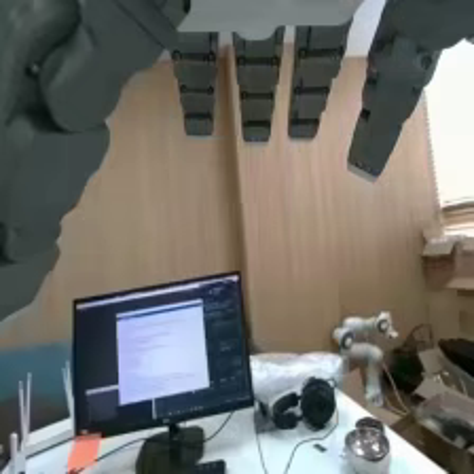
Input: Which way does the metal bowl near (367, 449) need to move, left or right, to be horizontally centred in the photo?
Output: Left.
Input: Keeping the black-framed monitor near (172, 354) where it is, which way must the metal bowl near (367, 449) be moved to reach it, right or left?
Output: Left.
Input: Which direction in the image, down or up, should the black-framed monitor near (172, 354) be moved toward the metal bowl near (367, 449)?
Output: Down.
